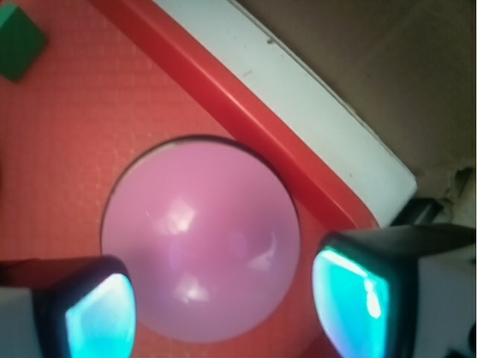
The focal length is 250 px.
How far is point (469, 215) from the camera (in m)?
0.116
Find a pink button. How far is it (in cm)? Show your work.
Position in the image: (200, 239)
Endpoints: (154, 148), (252, 328)
Span in the image = √((252 − 154)² + (328 − 148)²) = 205 px
Actual span ≈ 7.1 cm
Depth = focal length × actual span ÷ span in the image = 250 × 7.1 ÷ 205 = 8.7 cm
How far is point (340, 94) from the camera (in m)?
0.130
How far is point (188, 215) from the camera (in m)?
0.083
